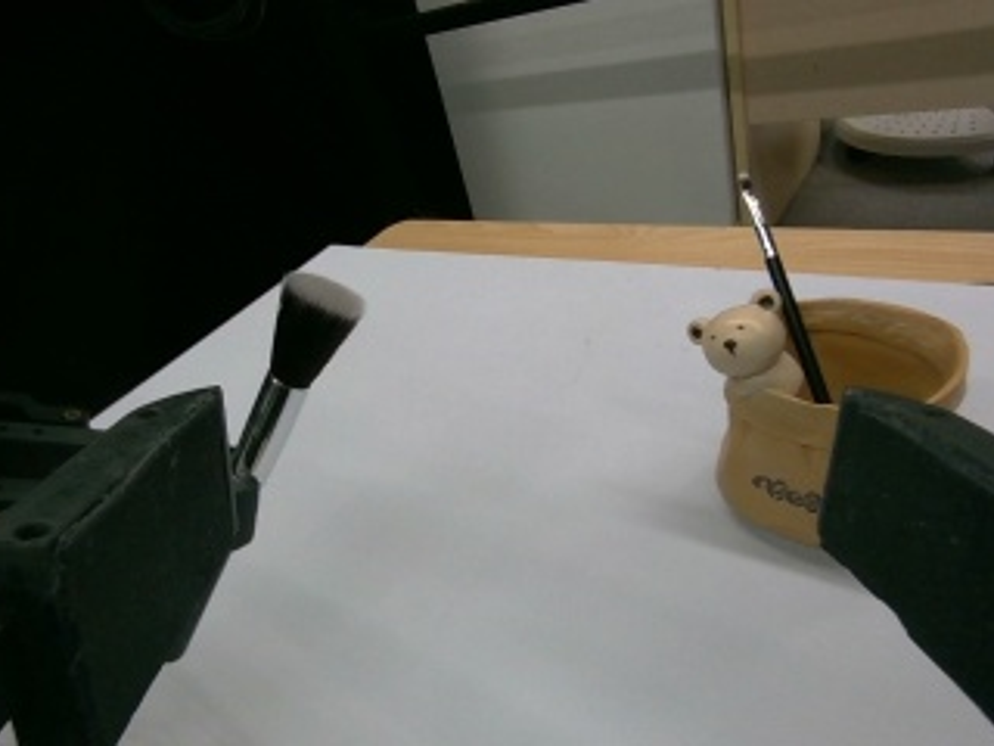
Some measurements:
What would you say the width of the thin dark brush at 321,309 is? 1.8 centimetres
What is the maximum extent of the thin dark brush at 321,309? 3.2 centimetres
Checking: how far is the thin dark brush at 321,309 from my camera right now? 18.9 centimetres
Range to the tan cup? 25.9 centimetres
